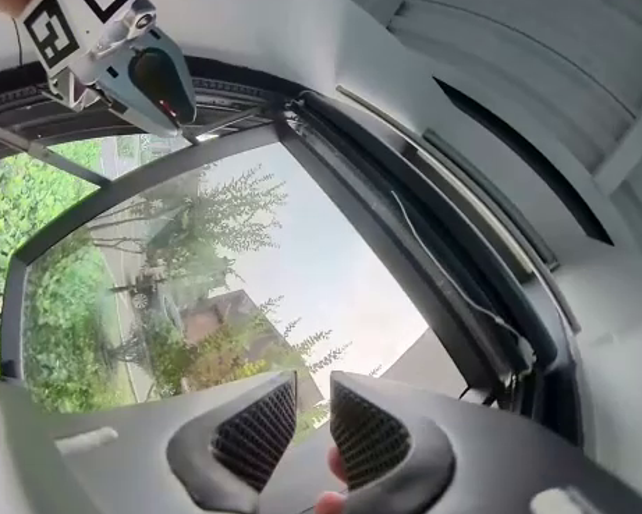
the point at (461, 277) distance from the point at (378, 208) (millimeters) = 162
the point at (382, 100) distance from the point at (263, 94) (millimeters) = 408
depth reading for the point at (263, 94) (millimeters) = 380
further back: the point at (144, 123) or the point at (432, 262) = point at (432, 262)
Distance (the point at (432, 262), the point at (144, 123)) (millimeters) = 382
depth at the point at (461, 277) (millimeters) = 257
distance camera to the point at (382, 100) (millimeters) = 588
